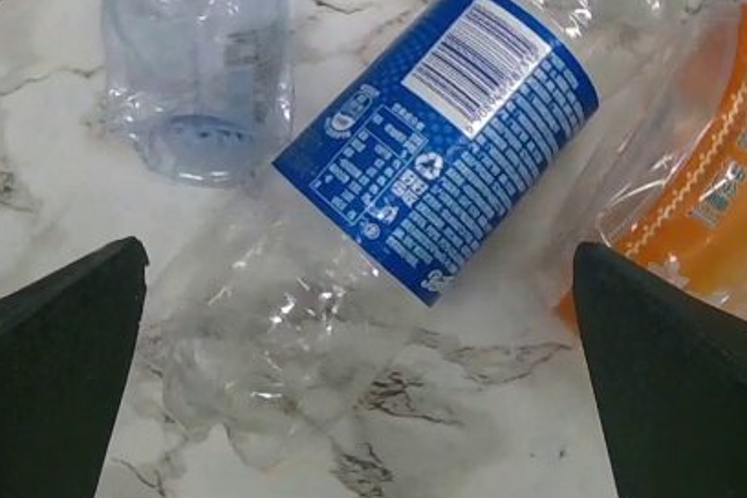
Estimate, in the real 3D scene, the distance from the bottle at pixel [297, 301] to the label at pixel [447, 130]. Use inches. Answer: 3.0 inches
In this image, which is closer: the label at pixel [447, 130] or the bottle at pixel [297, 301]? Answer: the label
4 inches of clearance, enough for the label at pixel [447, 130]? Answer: yep
